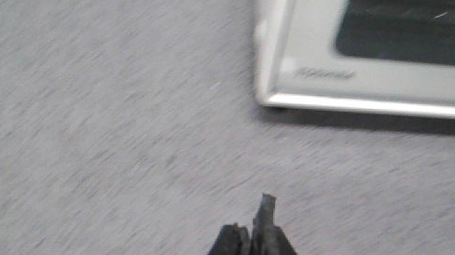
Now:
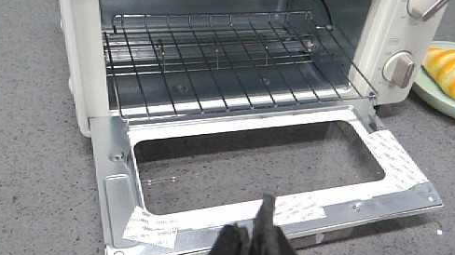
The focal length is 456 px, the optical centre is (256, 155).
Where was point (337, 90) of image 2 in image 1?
out of view
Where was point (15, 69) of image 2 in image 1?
[187, 4]
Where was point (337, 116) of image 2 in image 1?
out of view
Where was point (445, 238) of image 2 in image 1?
out of view
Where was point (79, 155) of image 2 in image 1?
[244, 122]
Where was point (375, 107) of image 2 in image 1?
out of view
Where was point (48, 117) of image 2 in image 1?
[215, 67]
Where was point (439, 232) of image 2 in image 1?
out of view
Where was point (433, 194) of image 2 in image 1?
out of view
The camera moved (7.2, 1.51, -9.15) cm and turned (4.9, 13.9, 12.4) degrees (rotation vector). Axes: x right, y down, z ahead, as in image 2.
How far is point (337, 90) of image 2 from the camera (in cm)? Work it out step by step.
In image 1: out of view, so can't triangulate
Depth ≈ 50.6 cm
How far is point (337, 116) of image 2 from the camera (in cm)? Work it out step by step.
In image 1: out of view, so can't triangulate
Depth ≈ 47.6 cm
